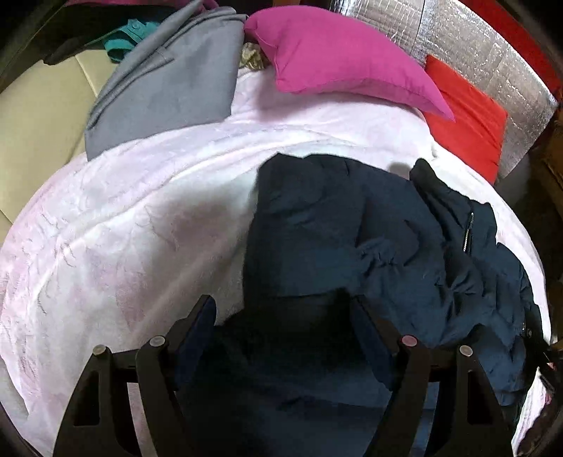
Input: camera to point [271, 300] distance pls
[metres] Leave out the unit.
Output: 0.117
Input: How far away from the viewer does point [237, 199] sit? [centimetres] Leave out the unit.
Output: 20.1
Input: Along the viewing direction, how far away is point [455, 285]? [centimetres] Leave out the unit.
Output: 12.4
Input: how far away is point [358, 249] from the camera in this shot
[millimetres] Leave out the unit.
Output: 130
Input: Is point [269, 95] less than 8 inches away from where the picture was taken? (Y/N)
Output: N
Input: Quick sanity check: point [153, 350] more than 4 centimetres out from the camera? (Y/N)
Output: Y
